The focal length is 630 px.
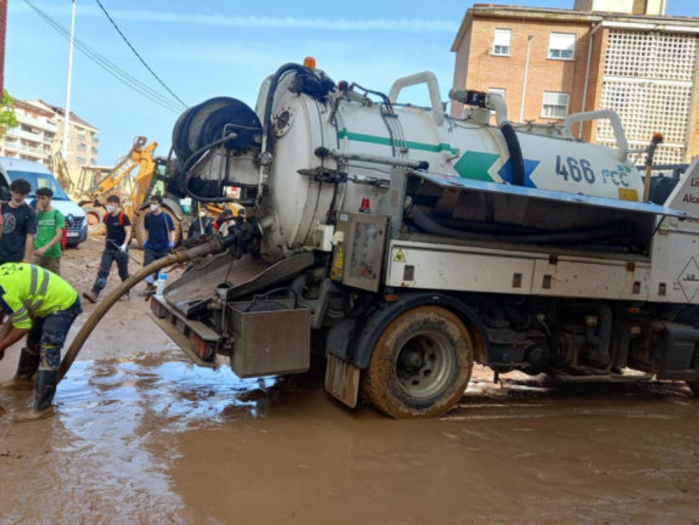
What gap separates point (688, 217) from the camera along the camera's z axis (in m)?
5.94

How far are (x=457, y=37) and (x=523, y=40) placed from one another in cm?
567

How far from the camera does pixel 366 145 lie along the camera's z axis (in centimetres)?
548

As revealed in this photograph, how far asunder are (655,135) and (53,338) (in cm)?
580

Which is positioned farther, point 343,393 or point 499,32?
point 499,32

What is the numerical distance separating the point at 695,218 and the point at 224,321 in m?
4.75

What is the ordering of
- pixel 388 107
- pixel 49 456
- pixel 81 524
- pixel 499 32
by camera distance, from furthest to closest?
pixel 499 32 > pixel 388 107 > pixel 49 456 > pixel 81 524

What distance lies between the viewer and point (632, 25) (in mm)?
25391

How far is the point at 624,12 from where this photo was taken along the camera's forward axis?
2831cm

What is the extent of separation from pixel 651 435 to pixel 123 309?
7.46m

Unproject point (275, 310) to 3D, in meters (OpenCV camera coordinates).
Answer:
(-0.57, 0.37, 4.87)

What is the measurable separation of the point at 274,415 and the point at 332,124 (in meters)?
2.49

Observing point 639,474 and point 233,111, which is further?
point 233,111

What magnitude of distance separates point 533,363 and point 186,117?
3883 millimetres

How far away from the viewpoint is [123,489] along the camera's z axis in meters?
3.56

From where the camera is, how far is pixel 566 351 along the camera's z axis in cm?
618

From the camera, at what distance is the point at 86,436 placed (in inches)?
170

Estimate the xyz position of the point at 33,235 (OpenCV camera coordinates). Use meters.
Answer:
(-3.61, -0.31, 7.15)

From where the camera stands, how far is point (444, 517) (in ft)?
11.6

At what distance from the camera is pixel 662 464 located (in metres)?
4.70

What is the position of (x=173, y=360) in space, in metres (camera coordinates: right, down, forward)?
(-1.93, 1.07, 6.87)

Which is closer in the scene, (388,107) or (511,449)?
(511,449)

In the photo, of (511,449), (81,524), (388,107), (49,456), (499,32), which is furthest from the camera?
(499,32)
